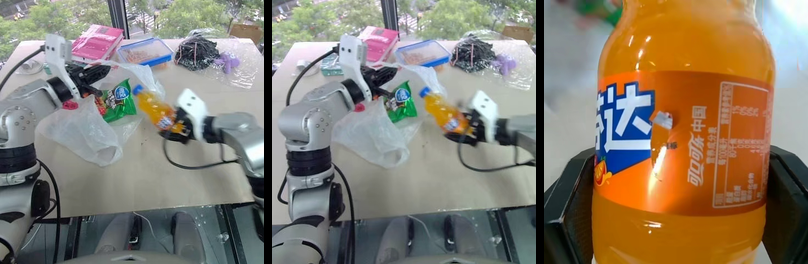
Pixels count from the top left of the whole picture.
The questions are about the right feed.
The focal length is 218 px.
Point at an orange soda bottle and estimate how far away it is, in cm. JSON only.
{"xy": [684, 110], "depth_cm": 5.6}
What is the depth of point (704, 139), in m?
0.06
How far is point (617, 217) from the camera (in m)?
0.06
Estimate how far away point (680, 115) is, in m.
0.06
